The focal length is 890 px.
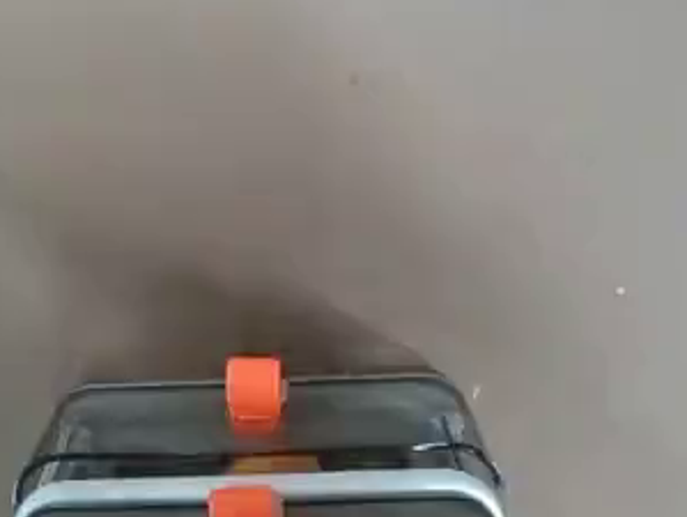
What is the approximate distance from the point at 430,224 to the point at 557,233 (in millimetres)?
36

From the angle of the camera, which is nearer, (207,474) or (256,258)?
(207,474)

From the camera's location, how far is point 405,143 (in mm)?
250

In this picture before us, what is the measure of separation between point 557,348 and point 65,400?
5.92 inches

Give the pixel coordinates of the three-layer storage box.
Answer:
(258, 479)

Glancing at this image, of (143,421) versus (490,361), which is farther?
(490,361)

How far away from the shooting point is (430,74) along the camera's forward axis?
24.4 centimetres

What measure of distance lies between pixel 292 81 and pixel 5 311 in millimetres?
110

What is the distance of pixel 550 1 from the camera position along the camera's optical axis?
0.239 meters

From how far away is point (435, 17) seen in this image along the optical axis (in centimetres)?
23.9

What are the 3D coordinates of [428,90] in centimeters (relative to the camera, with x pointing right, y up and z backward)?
(2.2, 4.4, -24.5)

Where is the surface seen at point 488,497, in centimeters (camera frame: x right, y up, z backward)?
(3.7, -6.1, -22.7)

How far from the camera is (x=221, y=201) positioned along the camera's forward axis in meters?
0.253

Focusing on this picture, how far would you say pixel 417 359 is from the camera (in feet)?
0.901

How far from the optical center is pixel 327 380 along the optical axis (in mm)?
270

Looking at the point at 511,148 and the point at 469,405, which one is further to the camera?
the point at 469,405

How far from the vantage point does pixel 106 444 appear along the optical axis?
24.0cm

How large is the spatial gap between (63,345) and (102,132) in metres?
0.068
